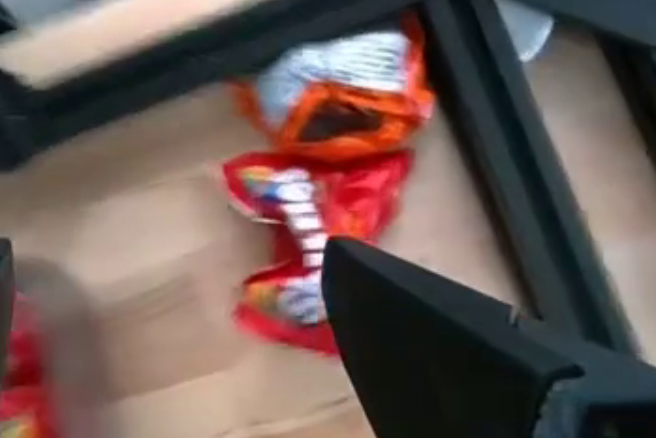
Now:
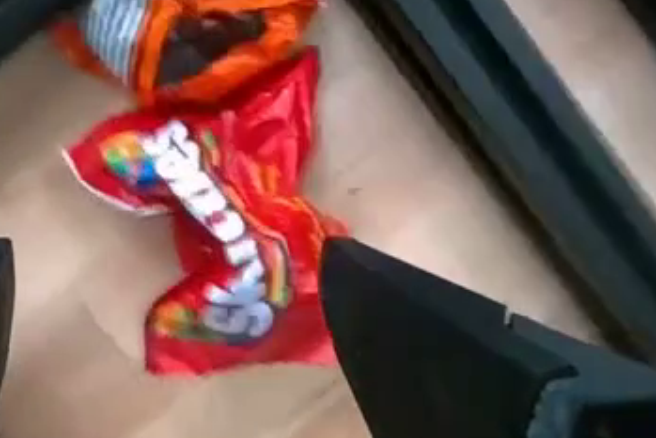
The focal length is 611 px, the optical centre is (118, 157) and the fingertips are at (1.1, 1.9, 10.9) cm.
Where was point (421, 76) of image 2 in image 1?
[488, 196]
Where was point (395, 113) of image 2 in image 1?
[461, 216]
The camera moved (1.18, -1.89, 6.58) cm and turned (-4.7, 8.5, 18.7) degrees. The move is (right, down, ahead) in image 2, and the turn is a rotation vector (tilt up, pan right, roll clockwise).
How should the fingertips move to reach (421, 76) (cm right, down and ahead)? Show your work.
Same point in image 1: (488, 196)
Lens distortion: small
With the camera's turn undone = (488, 196) rotated by (4.7, -8.5, -18.7) degrees = (362, 47)
Parallax in x = 362 - 421 = -59 px
Pixels from centre = 362 - 118 = 244 px
Depth = (focal length * move right - pixels from centre * move ahead) / parallax = (611 * 1.18 - 244 * 6.58) / (-59) = (720.98 - 1605.52) / (-59) = -884.54 / (-59) = 15.0 cm
Right of the camera = (x - centre x) * depth / focal length = (421 - 118) * 15.0 / 611 = 7.4 cm
Down from the camera = (y - centre y) * depth / focal length = (76 - 157) * 15.0 / 611 = -2.0 cm
Offset = (right, down, depth) - fingertips = (7.4, -2.0, 15.0) - (1.1, 1.9, 10.9) = (6.3, -3.9, 4.1) cm
Would the fingertips close on that exact spot? no
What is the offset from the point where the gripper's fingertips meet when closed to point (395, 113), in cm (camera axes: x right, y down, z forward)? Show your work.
Same point in image 1: (461, 216)
Lens distortion: small
With the camera's turn undone = (461, 216) rotated by (4.7, -8.5, -18.7) degrees = (345, 73)
Parallax in x = 345 - 395 = -50 px
Pixels from centre = 345 - 118 = 227 px
Depth = (focal length * move right - pixels from centre * move ahead) / parallax = (611 * 1.18 - 227 * 6.58) / (-50) = (720.98 - 1493.66) / (-50) = -772.68 / (-50) = 15.5 cm
Right of the camera = (x - centre x) * depth / focal length = (395 - 118) * 15.5 / 611 = 7.0 cm
Down from the camera = (y - centre y) * depth / focal length = (113 - 157) * 15.5 / 611 = -1.1 cm
Offset = (right, down, depth) - fingertips = (7.0, -1.1, 15.5) - (1.1, 1.9, 10.9) = (5.9, -3.0, 4.6) cm
Would the fingertips close on that exact spot? no
